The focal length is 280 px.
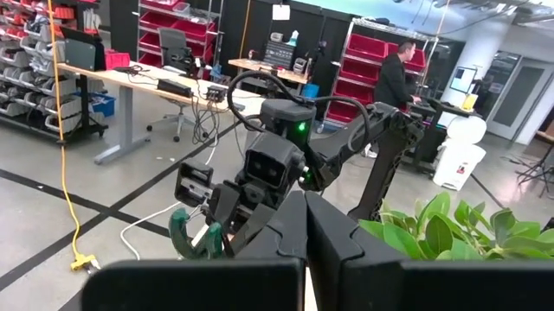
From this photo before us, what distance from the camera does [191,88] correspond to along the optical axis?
2187 mm

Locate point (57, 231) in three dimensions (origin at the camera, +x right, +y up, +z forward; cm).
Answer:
(-133.1, -44.0, 166.2)

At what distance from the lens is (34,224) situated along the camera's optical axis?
1.67m

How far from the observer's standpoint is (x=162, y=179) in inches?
94.83

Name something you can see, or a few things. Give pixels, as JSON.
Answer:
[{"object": "green handles", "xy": [187, 238]}]

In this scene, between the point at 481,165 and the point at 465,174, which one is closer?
the point at 465,174

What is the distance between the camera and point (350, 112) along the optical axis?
4444mm

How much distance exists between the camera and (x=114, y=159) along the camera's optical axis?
8.237ft

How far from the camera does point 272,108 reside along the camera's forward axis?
1.124 ft

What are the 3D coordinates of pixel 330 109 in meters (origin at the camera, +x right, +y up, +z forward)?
(0.815, 0.781, 4.486)

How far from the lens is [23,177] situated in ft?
6.59

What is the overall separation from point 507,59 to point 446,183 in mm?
2850

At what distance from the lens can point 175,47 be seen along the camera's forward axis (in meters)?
2.78

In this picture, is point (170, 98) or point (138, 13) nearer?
point (170, 98)

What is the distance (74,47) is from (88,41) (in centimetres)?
14.4

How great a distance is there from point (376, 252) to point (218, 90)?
2.20 metres

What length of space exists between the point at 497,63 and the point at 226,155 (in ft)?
16.12

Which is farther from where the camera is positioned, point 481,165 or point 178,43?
point 481,165
